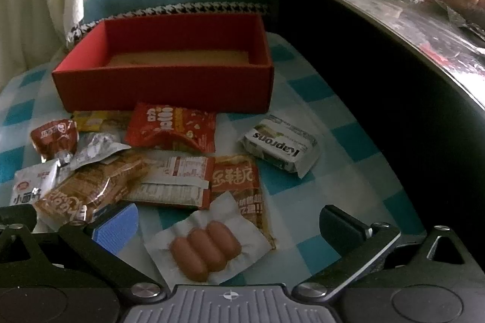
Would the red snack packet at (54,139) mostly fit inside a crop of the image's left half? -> Yes
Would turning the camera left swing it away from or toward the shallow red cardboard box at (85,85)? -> Toward
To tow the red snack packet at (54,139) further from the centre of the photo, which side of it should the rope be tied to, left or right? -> Left
